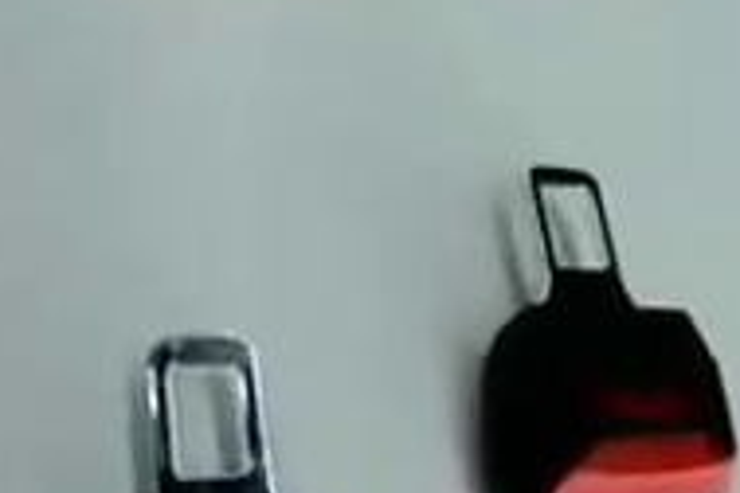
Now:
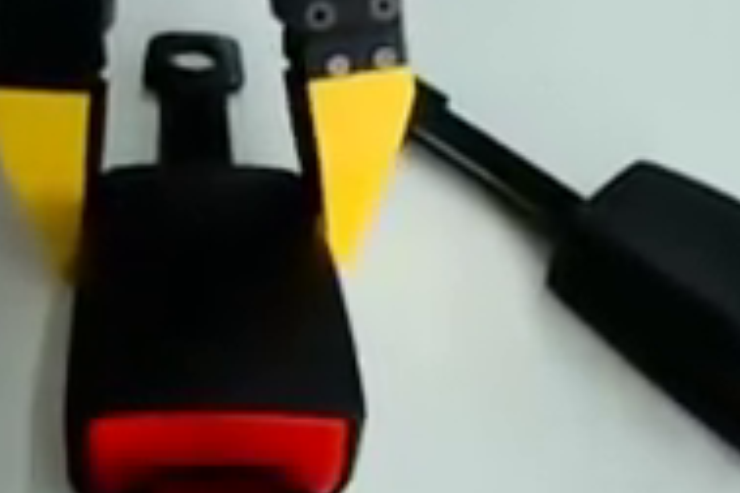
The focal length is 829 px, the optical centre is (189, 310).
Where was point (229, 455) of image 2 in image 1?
out of view
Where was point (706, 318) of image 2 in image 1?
out of view
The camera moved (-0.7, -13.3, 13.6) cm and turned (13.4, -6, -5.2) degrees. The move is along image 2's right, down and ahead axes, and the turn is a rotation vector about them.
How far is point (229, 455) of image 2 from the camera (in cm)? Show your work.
Same point in image 1: out of view, so can't triangulate
Depth by eye ≈ 13.1 cm
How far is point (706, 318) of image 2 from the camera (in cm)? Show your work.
Same point in image 1: out of view, so can't triangulate
Depth by eye ≈ 14.9 cm
